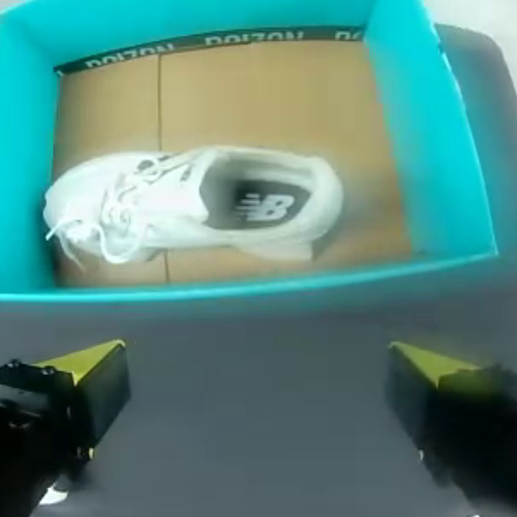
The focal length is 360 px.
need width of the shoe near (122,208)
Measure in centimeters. Around 7.1 centimeters across.
